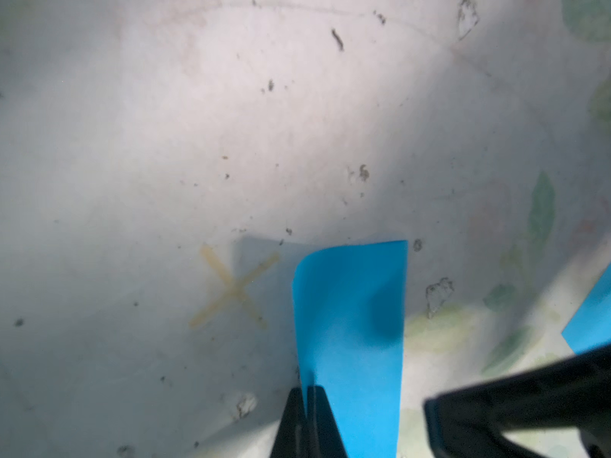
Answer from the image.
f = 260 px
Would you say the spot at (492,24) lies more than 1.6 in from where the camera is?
yes
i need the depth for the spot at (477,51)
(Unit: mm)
93 mm
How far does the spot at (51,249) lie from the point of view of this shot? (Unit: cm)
6 cm
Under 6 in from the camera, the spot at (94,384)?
yes
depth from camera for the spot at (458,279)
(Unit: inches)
4 in
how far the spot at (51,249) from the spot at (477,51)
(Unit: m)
0.14 m
